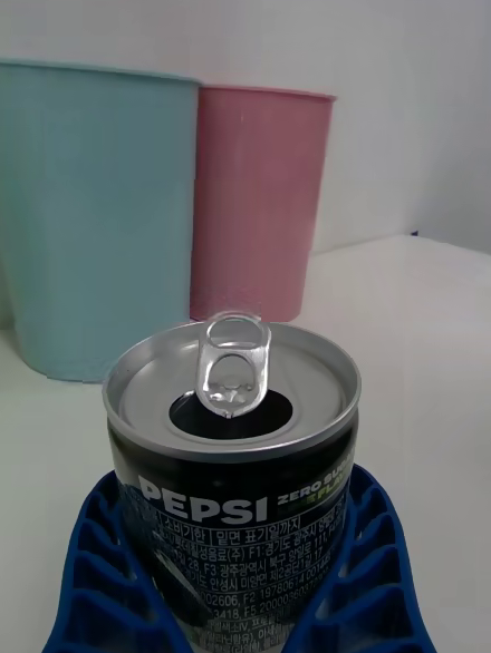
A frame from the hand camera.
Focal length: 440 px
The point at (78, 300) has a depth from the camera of 323 mm.
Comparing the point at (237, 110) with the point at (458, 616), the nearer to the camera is the point at (458, 616).
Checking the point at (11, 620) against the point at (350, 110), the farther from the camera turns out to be the point at (350, 110).
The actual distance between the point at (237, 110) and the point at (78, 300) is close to 202 mm.
